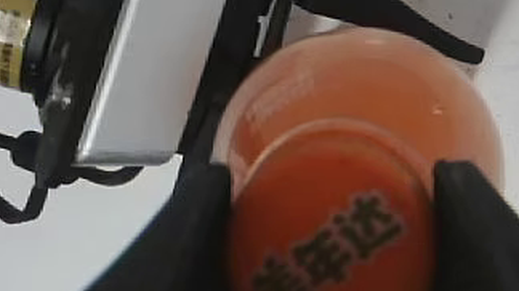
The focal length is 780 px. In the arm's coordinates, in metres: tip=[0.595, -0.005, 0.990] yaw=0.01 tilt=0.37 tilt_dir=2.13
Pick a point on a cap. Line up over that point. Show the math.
Cap: pixel (327, 259)
Going straight down, the gripper lands at: (335, 222)
Gap right in the image ≈ 0.002 m
Gap up in the image ≈ 0.000 m
Image right, in the arm's axes = (cos(yaw), sin(yaw)) = (cos(0.01), sin(0.01)) = (1.000, 0.010)
Image up, in the arm's axes = (-sin(yaw), cos(yaw)) = (-0.010, 1.000)
Move = gap right × image right + gap up × image up = 0.002 × (1.000, 0.010) + 0.000 × (-0.010, 1.000) = (0.002, 0.000) m
Target = tip + move = (0.595, -0.005) + (0.002, 0.000) = (0.597, -0.005) m
Distance to move = √(0.002² + 0.000²) = 0.002 m
Lined up to begin with (within 0.02 m)? 0.002 < 0.02, so yes
